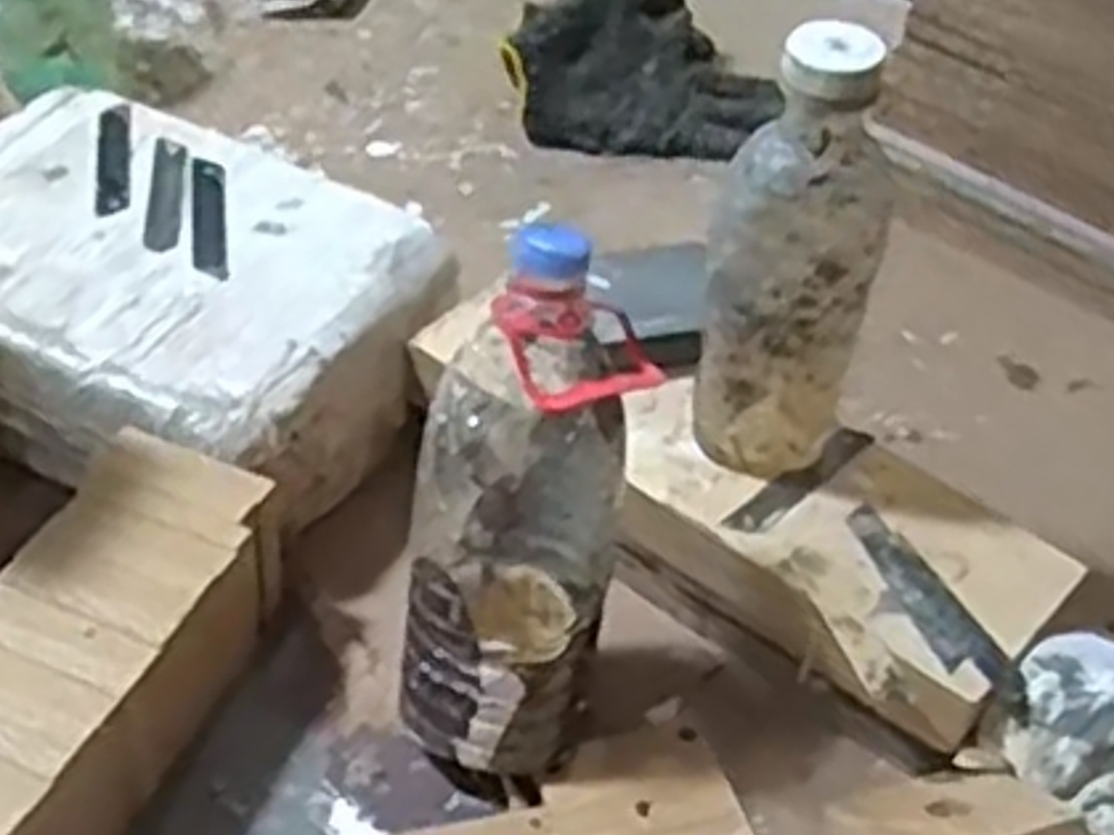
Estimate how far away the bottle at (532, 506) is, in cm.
65.3
